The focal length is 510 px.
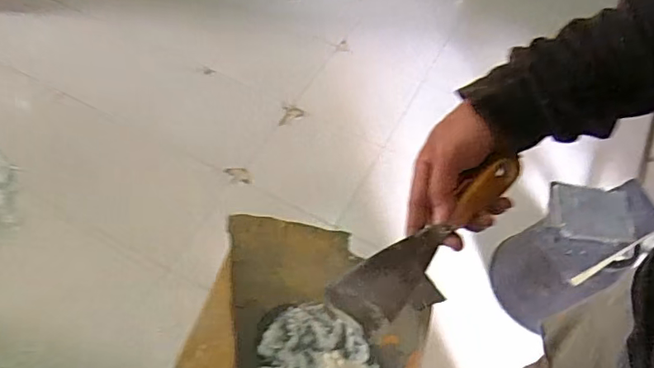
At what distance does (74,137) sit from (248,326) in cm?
119.4

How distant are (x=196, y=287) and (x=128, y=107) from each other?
725 mm

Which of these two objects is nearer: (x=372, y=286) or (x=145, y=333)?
(x=372, y=286)

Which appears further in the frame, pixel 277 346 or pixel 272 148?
pixel 272 148

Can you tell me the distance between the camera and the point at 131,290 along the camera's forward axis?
4.094ft

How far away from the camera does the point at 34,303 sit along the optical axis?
1.211m

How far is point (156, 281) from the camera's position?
1263mm

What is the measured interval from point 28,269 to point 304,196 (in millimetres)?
718

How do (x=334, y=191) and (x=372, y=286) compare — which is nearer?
(x=372, y=286)

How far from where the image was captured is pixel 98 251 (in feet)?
4.277

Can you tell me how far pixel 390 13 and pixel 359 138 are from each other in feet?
2.241

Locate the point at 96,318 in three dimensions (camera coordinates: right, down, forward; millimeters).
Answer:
(-543, 316, 1203)

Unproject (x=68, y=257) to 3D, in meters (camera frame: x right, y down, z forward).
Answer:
(-0.650, 0.186, 1.288)

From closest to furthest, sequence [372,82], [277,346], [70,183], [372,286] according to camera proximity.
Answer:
[372,286], [277,346], [70,183], [372,82]

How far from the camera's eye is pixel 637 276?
49.0 centimetres

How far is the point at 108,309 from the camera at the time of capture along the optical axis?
3.994 feet

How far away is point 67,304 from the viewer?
3.982 ft

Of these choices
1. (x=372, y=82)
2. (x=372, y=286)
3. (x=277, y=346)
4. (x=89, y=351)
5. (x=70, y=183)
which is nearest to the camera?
(x=372, y=286)

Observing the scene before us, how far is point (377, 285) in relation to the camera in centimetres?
43.5

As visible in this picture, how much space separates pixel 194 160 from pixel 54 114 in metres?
0.527

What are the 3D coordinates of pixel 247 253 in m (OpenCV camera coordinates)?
(-0.110, 0.097, 0.709)

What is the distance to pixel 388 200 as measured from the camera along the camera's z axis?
4.882 feet

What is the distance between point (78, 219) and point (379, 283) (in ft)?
3.772
